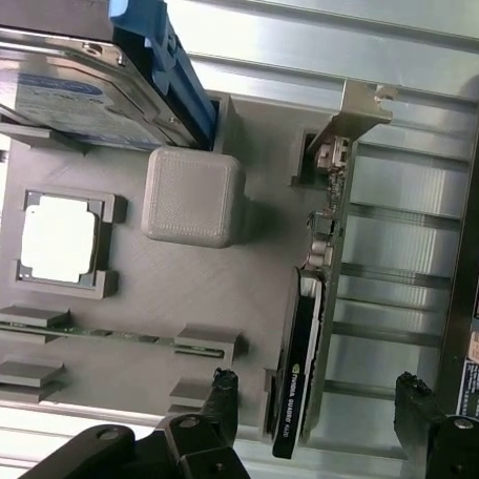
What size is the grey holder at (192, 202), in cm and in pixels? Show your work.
Real size ≈ 3.0 cm
Edge pixels: (145, 191), (243, 204)
Size in the image = √((243 − 145)² + (204 − 191)²) = 99 px
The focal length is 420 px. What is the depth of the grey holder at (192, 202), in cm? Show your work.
Depth = focal length × real size / size in the image = 420 × 3.0 / 99 = 12.7 cm
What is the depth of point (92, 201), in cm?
25.2
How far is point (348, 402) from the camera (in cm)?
27.9
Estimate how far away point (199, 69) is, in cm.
26.9
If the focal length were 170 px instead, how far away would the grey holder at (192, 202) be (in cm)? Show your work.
Depth = focal length × real size / size in the image = 170 × 3.0 / 99 = 5.2 cm
